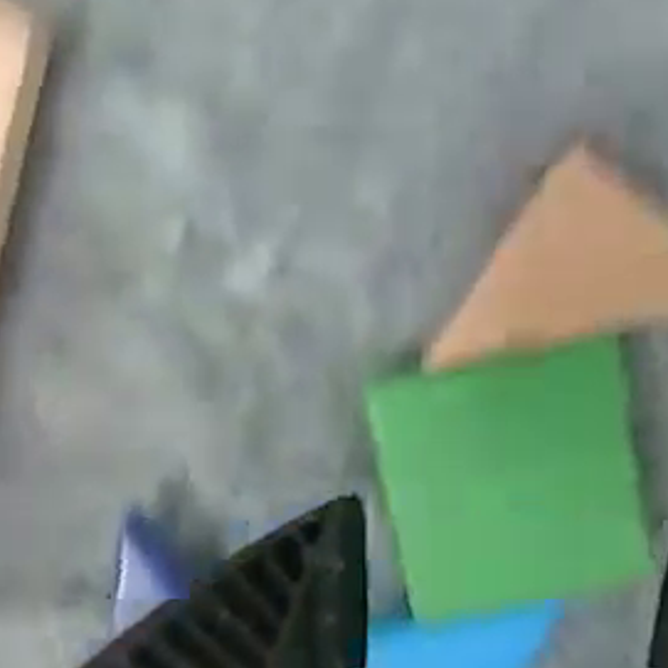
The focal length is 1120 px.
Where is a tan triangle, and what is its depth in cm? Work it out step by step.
Position in the image: (592, 262)
Opposite edges: (558, 163), (591, 332)
Size in the image = √((591 − 558)² + (332 − 163)²) = 172 px
Physical size ≈ 2.4 cm
Depth = focal length × physical size / size in the image = 1120 × 2.4 / 172 = 15.6 cm
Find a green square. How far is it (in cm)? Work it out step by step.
Position in the image: (506, 459)
Opposite edges: (388, 505), (635, 457)
Size in the image = √((635 − 388)² + (505 − 457)²) = 252 px
Physical size ≈ 3.6 cm
Depth = focal length × physical size / size in the image = 1120 × 3.6 / 252 = 16.0 cm
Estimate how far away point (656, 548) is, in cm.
17.2
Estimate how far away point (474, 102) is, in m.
0.157
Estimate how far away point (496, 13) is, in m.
0.155
